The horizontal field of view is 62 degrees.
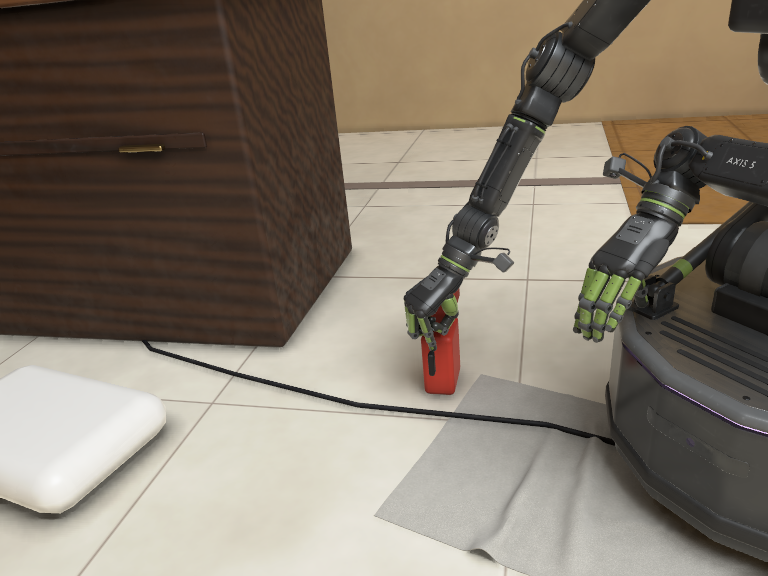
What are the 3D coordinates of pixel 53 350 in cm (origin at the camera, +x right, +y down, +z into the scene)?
(-80.0, 15.1, 154.2)

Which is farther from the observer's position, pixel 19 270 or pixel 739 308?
pixel 19 270

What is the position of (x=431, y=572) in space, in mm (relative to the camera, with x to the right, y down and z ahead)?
(65, 387, 867)

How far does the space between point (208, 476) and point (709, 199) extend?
1.758 m

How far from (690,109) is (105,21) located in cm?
276.1

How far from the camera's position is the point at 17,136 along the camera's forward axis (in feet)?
4.440

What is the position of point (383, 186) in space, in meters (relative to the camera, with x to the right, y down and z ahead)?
(-0.002, -0.401, 2.513)

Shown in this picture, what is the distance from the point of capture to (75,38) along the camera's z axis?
1225mm

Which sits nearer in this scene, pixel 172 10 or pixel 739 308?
pixel 739 308

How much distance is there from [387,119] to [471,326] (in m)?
2.211

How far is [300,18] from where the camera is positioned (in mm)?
1495

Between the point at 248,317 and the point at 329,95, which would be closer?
the point at 248,317

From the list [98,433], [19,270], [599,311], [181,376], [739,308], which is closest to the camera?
[599,311]

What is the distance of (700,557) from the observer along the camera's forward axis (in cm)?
84.8

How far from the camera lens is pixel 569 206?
2122 mm

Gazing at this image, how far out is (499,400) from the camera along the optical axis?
1.198 metres

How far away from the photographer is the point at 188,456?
113.5 centimetres

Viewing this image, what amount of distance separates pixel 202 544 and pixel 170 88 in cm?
82.6

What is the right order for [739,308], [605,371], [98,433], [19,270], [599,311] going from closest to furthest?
[599,311] → [739,308] → [98,433] → [605,371] → [19,270]

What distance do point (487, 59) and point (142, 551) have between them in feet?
9.330

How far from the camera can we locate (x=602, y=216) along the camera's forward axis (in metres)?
2.011

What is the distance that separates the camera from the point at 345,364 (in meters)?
1.363

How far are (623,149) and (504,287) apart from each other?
1384 mm
